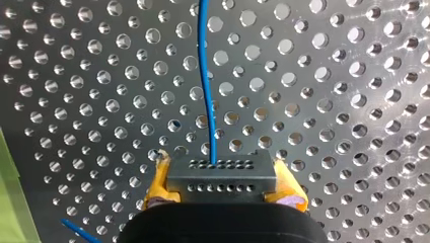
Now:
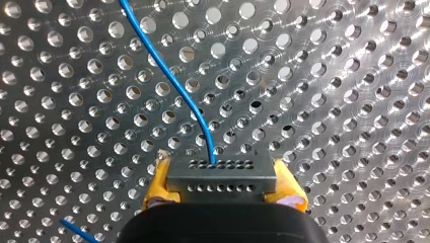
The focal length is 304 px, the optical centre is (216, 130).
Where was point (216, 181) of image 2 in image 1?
moved
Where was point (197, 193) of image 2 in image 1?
moved
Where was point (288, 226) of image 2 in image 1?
on the gripper
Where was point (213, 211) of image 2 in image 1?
on the gripper
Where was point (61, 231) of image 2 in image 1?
out of view
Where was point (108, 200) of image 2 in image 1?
out of view
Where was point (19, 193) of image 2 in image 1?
out of view
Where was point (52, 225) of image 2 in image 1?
out of view
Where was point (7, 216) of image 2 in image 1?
out of view
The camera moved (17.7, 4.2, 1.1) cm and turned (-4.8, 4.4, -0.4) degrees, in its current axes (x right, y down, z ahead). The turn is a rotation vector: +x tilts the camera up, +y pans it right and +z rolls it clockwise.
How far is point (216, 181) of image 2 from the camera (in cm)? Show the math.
Match in image 1: it moved, so can't triangulate
Depth ~ 11.4 cm
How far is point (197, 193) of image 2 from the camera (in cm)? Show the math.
Match in image 1: it moved, so can't triangulate
Depth ~ 11.6 cm
